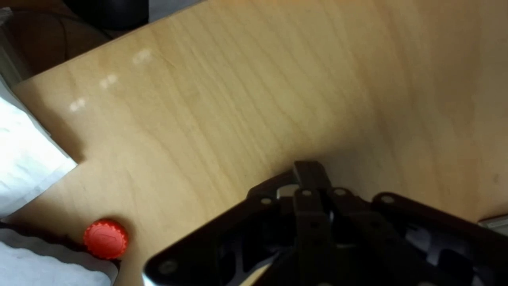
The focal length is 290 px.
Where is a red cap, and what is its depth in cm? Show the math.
Pixel: (106, 238)
Opposite edges: (84, 231), (127, 246)
Size in the image = √((127 - 84)² + (246 - 231)²) = 46 px
Physical size ≈ 3.3 cm
Depth = focal length × physical size / size in the image = 290 × 3.3 / 46 = 20.8 cm
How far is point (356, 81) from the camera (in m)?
0.179
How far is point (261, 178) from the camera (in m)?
0.202
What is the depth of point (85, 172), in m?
0.205
